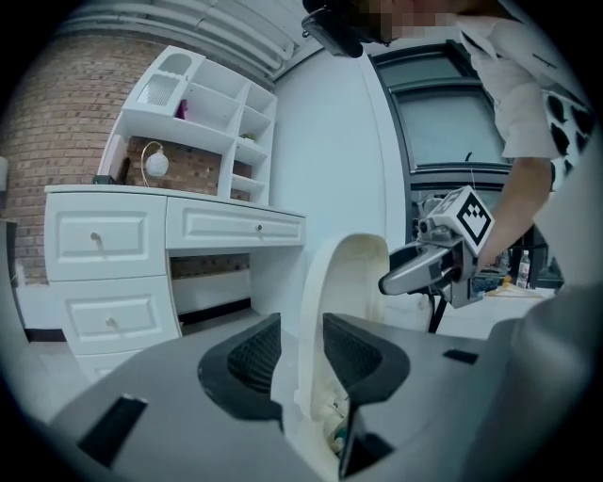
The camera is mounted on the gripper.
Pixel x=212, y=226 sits 40.5 cm from the camera.
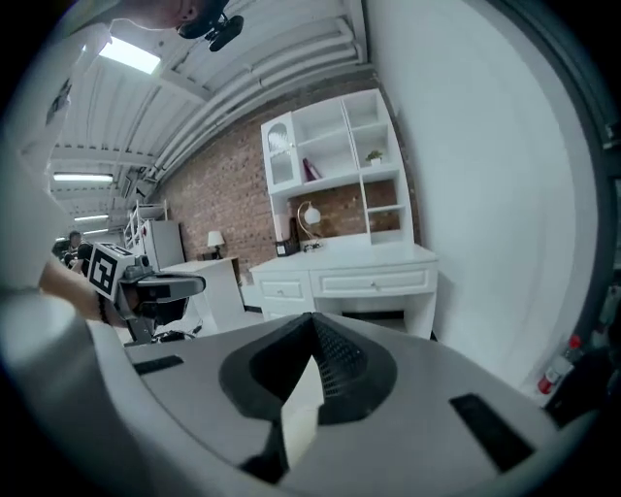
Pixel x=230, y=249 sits 176.2 cm from the camera.
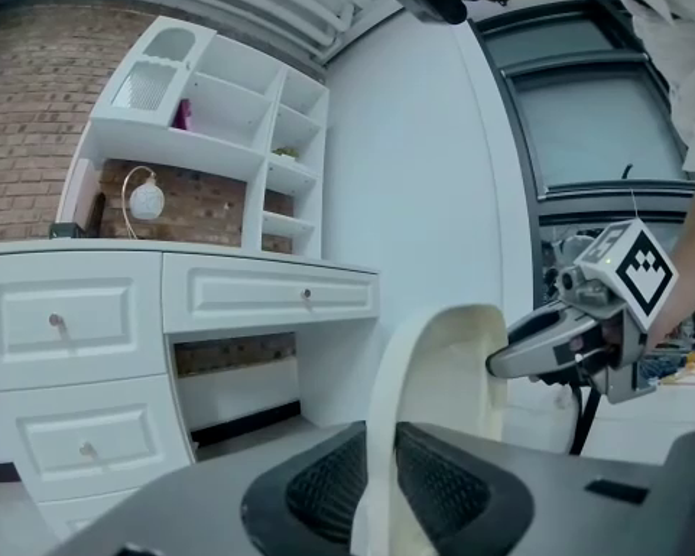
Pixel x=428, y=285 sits 78.6 cm from the camera.
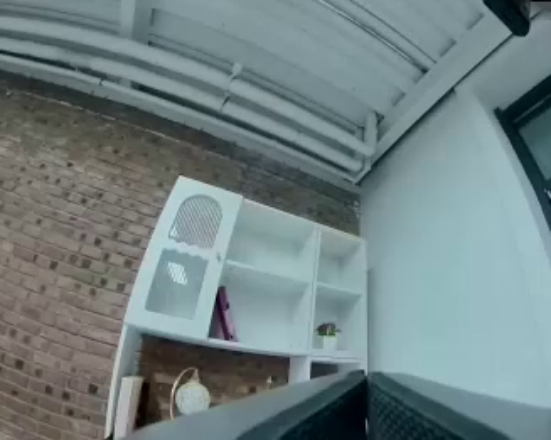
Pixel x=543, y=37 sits 68.8 cm from the camera.
